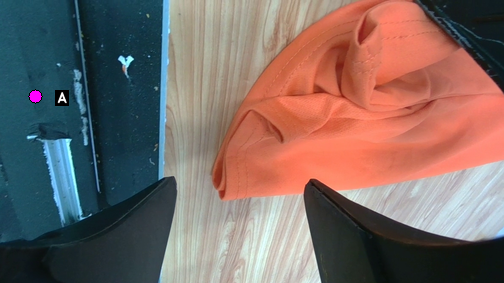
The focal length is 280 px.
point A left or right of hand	Left
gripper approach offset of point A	1.5 centimetres
